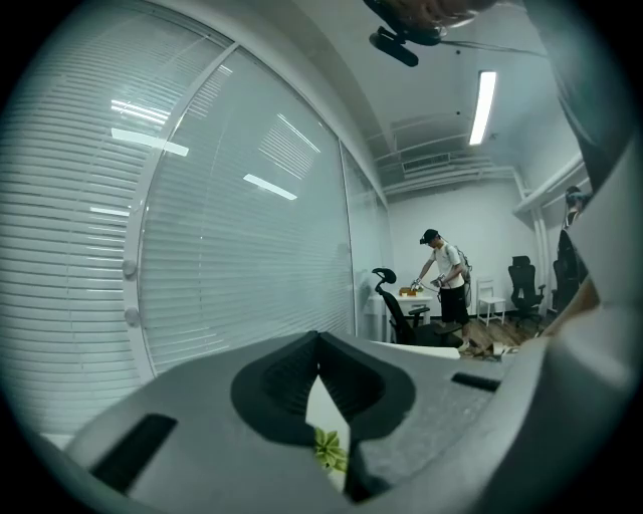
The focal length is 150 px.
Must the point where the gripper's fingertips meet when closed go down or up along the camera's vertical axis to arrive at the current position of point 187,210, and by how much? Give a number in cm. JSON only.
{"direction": "up", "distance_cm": 17.0}

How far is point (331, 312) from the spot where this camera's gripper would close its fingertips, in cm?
73.1

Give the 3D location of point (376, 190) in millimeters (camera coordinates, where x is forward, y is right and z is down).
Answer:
(2104, 832, -1000)

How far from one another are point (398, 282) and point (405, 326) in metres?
1.933

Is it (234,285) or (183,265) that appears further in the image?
(234,285)

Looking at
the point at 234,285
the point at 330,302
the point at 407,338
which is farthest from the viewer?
the point at 407,338

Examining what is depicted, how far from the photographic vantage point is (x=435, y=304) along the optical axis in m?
2.379

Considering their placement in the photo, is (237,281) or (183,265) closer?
(183,265)

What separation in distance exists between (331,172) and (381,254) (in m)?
1.332

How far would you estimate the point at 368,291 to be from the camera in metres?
1.356

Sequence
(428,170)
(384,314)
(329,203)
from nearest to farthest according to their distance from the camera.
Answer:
(329,203) < (384,314) < (428,170)

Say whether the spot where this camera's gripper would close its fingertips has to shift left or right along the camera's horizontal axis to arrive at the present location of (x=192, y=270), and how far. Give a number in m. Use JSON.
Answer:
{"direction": "left", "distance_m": 0.322}

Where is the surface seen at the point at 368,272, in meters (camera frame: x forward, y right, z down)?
(1.390, 0.445, 0.154)

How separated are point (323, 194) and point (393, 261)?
7.921 ft

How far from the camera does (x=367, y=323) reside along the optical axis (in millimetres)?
1288

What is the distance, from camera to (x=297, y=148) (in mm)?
687

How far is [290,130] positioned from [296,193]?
1.238 ft

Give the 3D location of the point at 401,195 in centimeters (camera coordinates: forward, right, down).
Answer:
(292.7, 173.7, -132.7)

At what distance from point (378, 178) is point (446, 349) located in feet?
8.943

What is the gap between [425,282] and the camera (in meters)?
2.528

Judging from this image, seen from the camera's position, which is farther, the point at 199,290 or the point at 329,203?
the point at 329,203

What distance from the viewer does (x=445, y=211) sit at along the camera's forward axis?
8.073ft

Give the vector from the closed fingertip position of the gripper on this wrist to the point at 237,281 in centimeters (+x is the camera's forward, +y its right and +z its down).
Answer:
(29.4, -25.0, 2.0)

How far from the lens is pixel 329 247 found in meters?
0.838

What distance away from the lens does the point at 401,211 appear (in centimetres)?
289.1

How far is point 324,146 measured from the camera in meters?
0.927

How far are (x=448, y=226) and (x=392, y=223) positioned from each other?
44.88 inches
